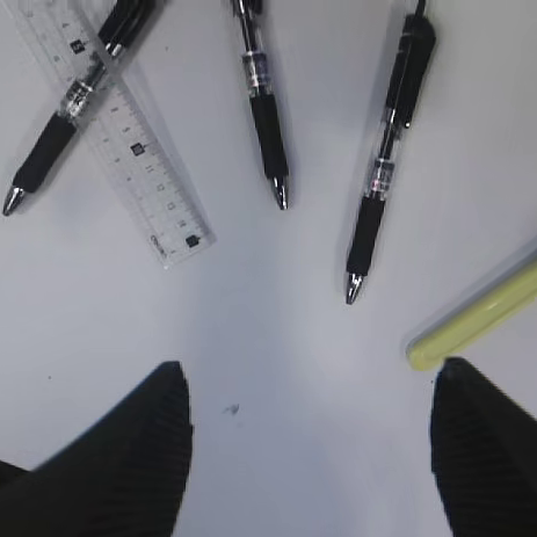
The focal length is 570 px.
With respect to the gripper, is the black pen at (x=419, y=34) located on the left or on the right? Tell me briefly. Right, judging by the image.
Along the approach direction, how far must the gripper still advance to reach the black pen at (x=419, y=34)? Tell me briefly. 0.181 metres more.
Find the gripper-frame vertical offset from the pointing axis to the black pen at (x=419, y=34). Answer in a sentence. I'd say 0.057 metres up.
